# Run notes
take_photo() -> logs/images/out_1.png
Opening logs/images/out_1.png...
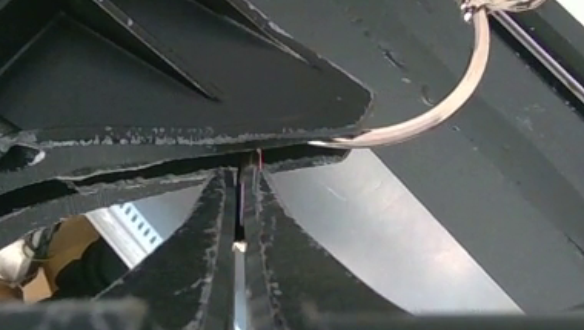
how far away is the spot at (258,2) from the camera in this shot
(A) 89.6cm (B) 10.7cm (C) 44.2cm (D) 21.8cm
C
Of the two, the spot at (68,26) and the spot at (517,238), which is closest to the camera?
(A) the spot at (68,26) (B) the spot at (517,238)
A
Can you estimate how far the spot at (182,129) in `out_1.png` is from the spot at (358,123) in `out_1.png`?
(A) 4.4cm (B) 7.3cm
A
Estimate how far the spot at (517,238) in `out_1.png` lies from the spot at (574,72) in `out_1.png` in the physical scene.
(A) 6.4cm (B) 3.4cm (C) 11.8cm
C
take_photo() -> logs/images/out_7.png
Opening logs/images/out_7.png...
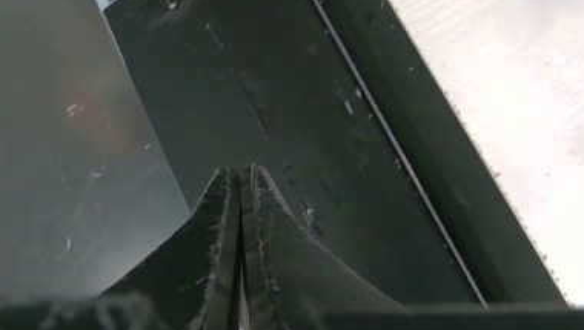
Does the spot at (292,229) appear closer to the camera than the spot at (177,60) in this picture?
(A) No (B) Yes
B
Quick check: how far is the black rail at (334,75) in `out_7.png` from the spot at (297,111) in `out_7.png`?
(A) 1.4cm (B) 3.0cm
B
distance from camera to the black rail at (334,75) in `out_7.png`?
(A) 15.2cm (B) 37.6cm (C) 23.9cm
B
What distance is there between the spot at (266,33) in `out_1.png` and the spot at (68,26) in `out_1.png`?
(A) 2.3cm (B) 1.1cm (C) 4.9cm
C
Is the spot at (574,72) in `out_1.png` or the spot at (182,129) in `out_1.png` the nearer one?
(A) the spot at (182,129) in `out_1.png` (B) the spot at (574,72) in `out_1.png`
A
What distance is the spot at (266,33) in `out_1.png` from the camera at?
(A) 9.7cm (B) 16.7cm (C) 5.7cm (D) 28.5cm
B
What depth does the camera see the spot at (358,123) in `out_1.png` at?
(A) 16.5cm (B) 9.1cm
A
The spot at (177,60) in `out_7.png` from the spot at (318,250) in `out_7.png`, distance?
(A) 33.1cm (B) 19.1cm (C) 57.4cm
A
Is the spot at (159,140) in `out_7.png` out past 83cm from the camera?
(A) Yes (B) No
B
